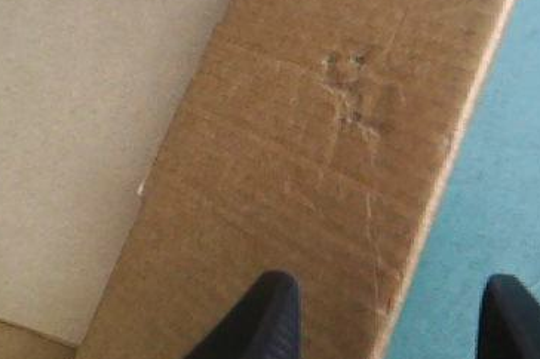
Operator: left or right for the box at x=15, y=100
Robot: Left
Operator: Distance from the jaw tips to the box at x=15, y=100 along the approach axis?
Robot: Roughly 0.132 meters
